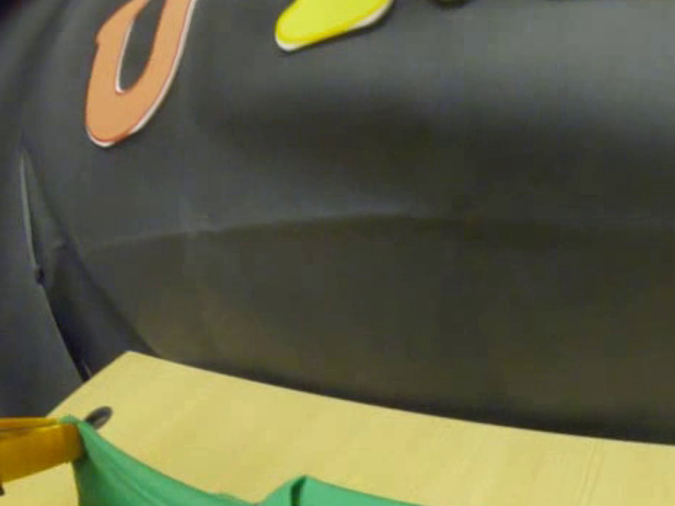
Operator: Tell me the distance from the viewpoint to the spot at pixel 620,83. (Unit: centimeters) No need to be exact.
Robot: 21
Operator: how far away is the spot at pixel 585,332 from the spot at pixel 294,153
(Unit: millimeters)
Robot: 267
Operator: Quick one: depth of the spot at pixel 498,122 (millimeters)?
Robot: 260
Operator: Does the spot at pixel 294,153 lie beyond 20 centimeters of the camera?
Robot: Yes.
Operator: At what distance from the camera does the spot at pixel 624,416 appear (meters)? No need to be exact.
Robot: 0.26
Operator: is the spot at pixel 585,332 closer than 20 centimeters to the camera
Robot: No.
